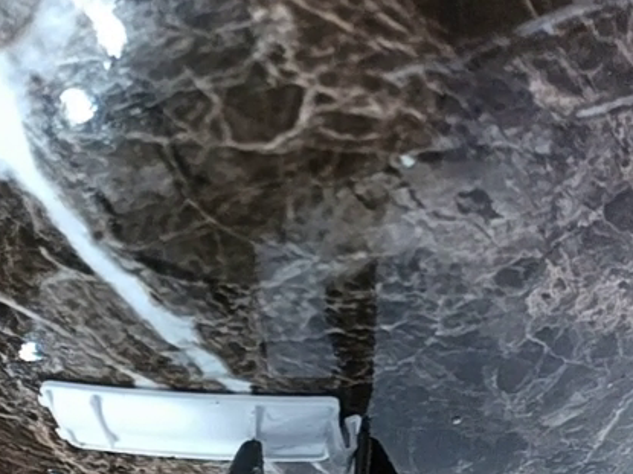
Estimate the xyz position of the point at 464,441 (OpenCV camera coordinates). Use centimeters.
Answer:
(3.3, 4.6, 10.8)

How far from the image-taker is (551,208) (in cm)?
6.7

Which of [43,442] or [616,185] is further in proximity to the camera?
[43,442]

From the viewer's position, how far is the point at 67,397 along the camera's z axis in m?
0.09

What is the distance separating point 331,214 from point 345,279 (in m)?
0.01

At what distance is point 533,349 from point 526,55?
5.6 cm

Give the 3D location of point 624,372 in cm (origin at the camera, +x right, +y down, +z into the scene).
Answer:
(6.7, 3.1, 9.8)

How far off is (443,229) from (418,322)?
0.061 ft

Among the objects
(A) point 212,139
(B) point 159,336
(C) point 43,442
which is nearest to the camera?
(A) point 212,139

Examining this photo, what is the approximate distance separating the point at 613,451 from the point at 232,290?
12.5 cm

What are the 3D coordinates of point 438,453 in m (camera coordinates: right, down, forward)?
(0.028, 0.050, 0.111)

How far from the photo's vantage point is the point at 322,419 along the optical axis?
95 millimetres

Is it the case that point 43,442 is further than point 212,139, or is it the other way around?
point 43,442

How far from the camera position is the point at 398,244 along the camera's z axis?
70 millimetres

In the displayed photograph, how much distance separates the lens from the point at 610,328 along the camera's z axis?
87mm

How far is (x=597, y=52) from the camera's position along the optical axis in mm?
53

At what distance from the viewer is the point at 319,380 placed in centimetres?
8.9

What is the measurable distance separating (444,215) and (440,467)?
0.256 feet

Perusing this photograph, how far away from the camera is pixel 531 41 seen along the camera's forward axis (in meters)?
0.05

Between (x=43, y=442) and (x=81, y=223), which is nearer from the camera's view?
(x=81, y=223)

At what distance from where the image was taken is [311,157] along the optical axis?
0.06 metres

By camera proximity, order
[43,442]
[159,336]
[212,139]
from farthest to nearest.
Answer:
[43,442]
[159,336]
[212,139]
